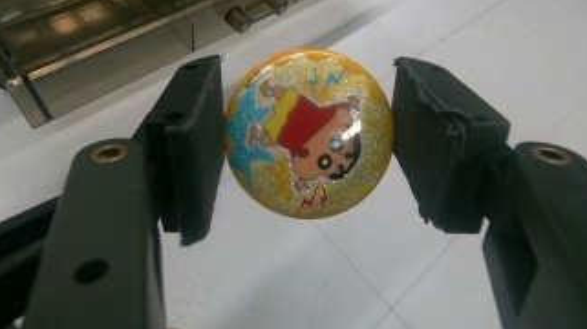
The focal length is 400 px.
Locate a white table with one point.
Answer: [534, 24]
Find the round yellow cartoon badge and give the pixel.
Answer: [309, 136]
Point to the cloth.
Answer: cloth not found
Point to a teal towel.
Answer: not in this picture
